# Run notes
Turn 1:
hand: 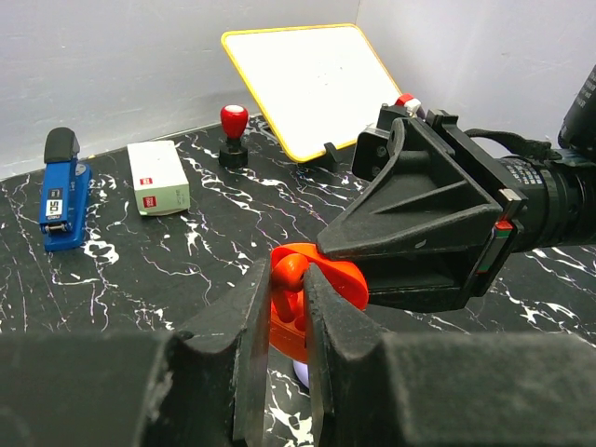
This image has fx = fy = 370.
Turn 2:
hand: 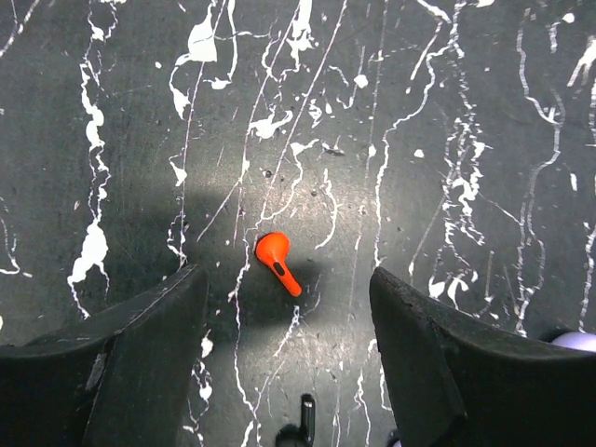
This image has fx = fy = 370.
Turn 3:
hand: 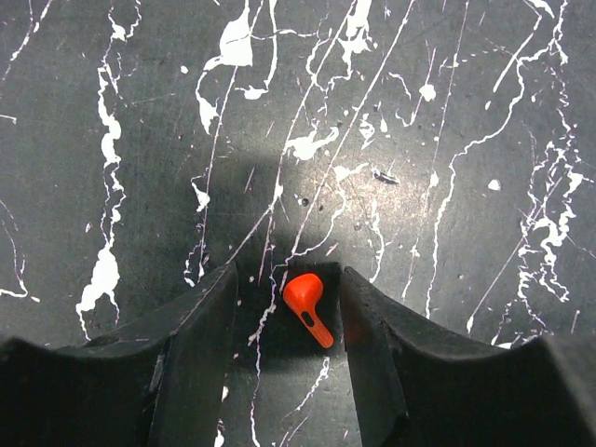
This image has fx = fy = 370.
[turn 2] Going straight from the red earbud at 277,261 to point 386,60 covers 11.8 centimetres.
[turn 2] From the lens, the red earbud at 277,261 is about 16.7 centimetres away.
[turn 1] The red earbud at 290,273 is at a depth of 13.8 centimetres.
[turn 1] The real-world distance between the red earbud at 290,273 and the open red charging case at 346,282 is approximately 2.9 centimetres.
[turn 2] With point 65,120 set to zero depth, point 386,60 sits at 2.9 centimetres.
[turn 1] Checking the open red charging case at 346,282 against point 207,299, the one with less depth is the open red charging case at 346,282.
